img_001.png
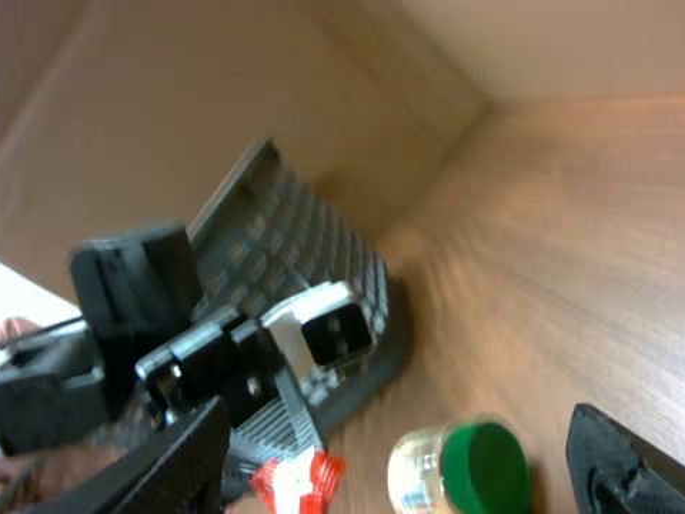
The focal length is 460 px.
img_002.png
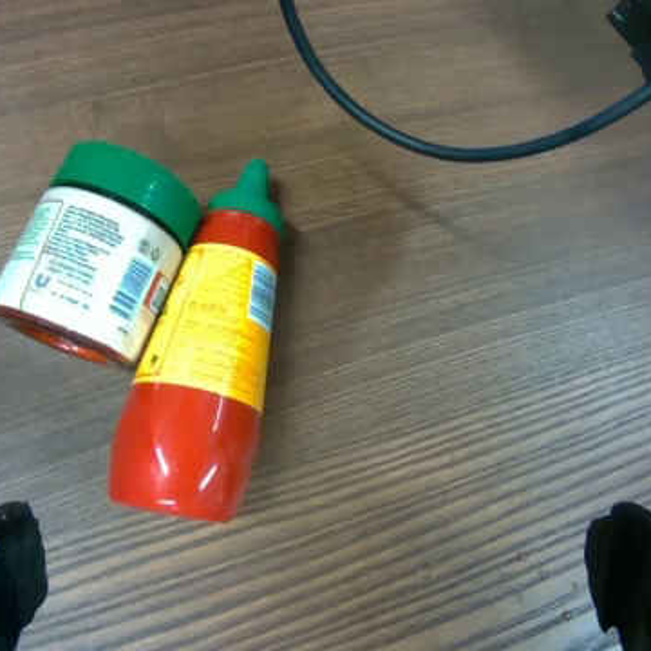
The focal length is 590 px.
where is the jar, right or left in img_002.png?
left
